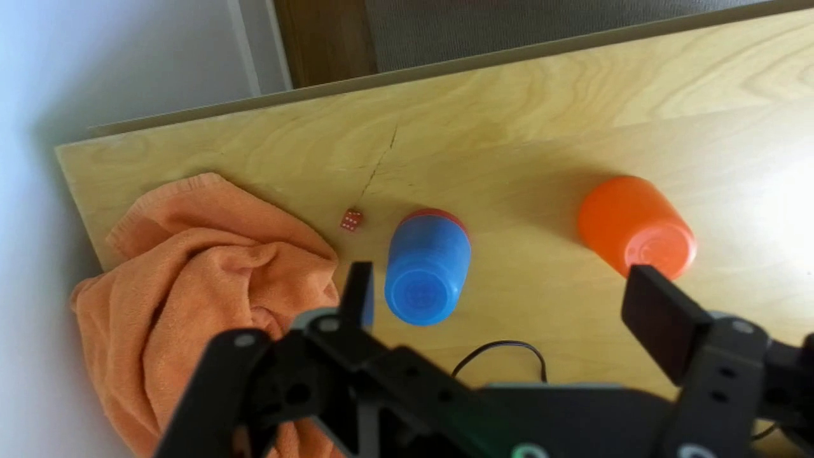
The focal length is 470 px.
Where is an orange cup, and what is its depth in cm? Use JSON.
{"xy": [636, 226], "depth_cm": 33.4}
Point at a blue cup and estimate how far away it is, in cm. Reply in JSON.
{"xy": [428, 268], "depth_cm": 34.6}
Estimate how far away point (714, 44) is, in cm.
36.1
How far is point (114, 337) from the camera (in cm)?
40.6
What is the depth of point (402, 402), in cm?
8.3
